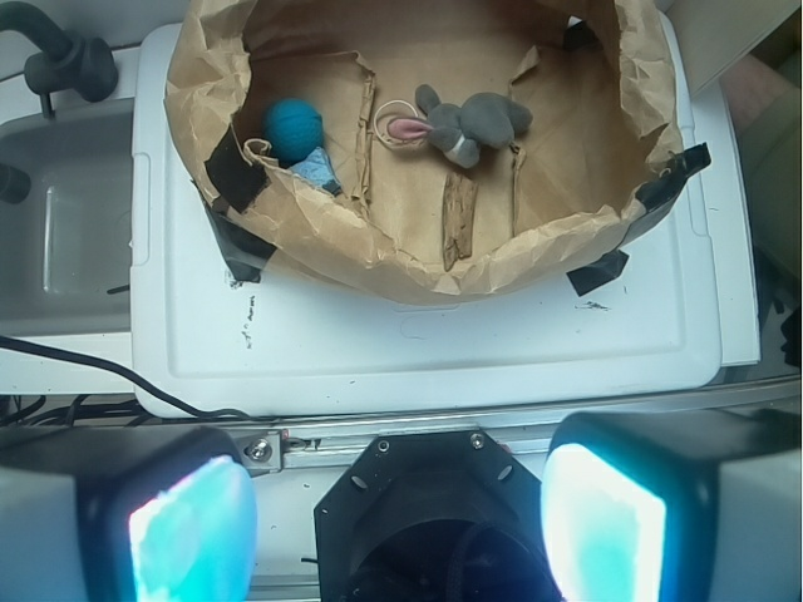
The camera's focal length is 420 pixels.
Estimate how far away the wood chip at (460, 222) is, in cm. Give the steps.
Physical size ≈ 2.2 cm
Edge pixels: (442, 221), (474, 223)
Apparent size = √((474 - 442)² + (223 - 221)²) = 32 px
Depth = focal length · physical size / apparent size = 420 · 2.2 / 32 = 28.9 cm
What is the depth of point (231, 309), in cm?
28.0
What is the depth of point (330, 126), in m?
0.286
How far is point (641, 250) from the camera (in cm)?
27.9
